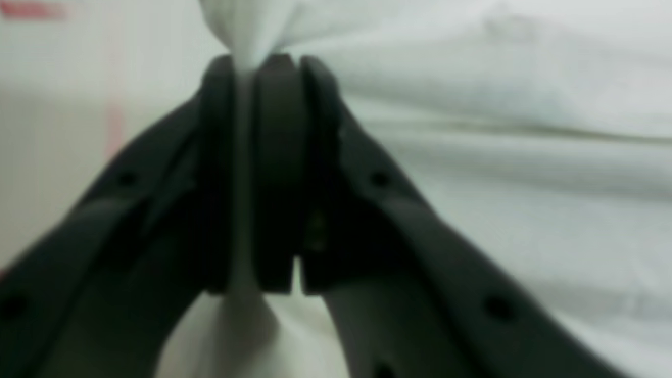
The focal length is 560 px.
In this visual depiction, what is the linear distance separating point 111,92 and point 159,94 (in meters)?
0.028

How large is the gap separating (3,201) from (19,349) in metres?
0.275

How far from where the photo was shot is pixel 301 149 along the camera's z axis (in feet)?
0.312

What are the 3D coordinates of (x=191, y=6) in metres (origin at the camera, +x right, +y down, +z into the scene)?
(-0.091, -0.115, 0.333)

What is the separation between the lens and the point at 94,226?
0.234 ft

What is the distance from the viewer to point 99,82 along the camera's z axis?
12.19 inches

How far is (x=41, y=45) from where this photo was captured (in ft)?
1.001

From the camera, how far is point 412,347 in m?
0.075

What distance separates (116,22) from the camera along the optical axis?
12.56 inches

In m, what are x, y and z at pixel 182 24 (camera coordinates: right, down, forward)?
(-0.096, -0.103, 0.329)

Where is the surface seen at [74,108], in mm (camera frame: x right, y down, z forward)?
(-152, -46, 303)

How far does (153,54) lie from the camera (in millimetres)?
320

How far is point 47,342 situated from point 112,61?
0.959ft

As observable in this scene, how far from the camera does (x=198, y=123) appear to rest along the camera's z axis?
0.312ft

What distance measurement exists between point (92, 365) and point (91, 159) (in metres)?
0.260

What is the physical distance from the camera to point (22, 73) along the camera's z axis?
0.300m
